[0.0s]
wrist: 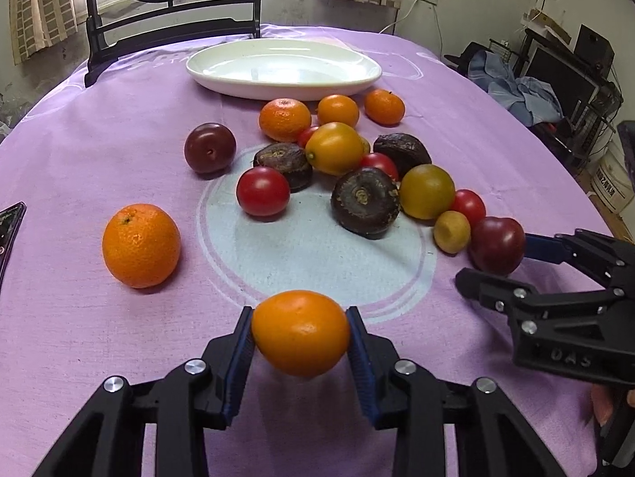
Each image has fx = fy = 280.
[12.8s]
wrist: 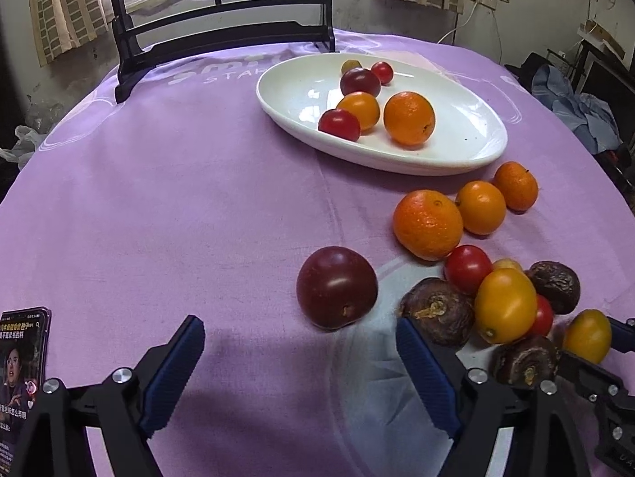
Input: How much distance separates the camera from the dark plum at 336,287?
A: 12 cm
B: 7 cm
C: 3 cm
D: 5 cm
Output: A: 12 cm
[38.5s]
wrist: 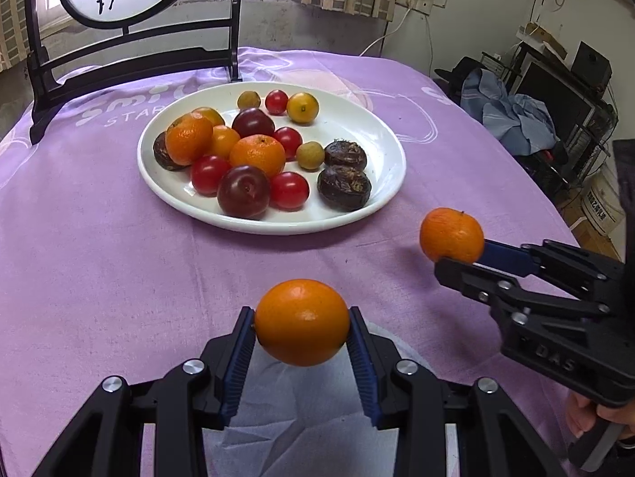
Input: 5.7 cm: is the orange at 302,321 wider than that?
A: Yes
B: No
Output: B: No
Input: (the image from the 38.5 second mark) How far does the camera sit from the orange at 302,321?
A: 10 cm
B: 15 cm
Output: A: 10 cm
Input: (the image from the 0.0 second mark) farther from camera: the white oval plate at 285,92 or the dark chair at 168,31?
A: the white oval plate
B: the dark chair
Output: B: the dark chair
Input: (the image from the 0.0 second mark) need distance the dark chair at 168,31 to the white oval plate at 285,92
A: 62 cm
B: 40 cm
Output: B: 40 cm
